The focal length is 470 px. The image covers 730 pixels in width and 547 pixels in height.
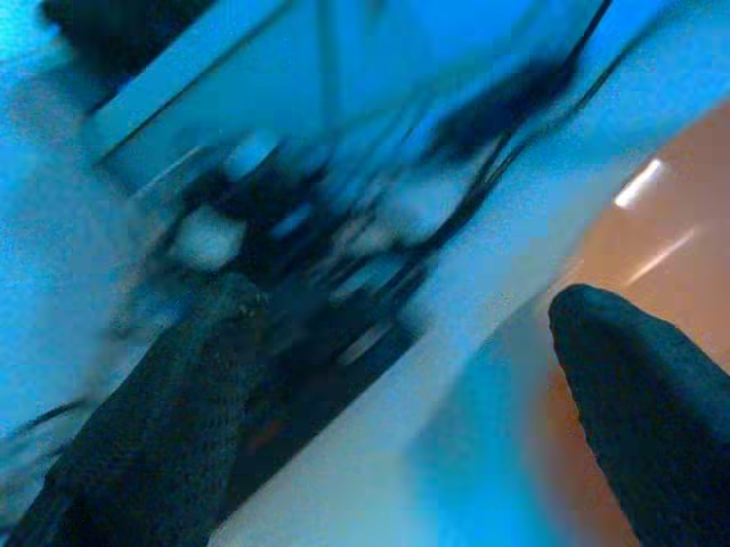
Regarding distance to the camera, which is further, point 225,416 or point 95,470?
point 225,416

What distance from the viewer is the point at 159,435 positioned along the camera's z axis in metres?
0.061

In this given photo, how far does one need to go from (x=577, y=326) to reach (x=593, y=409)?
0.016 metres

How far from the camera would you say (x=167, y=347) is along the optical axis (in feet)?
0.245

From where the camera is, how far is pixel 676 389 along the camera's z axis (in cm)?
6.5

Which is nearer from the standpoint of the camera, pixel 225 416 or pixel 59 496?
pixel 59 496

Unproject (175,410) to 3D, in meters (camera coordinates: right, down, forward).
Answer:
(-0.027, 0.019, 0.064)

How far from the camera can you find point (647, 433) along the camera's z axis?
0.224ft

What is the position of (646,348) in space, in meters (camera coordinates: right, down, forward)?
(0.043, 0.011, 0.072)

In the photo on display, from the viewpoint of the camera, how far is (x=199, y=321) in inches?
3.13

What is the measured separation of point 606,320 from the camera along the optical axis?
8.2 cm

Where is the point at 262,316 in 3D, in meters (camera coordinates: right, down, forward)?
(-0.023, 0.008, 0.098)

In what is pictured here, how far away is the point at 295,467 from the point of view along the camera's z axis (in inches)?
10.08

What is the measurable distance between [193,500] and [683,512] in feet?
0.224

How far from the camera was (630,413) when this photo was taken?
7.2cm

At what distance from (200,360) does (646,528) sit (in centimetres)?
7.2

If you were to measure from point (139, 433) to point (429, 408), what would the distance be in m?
0.178

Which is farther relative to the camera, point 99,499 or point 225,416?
point 225,416

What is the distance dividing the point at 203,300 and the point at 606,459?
7.8 centimetres

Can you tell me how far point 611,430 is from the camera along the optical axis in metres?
0.077
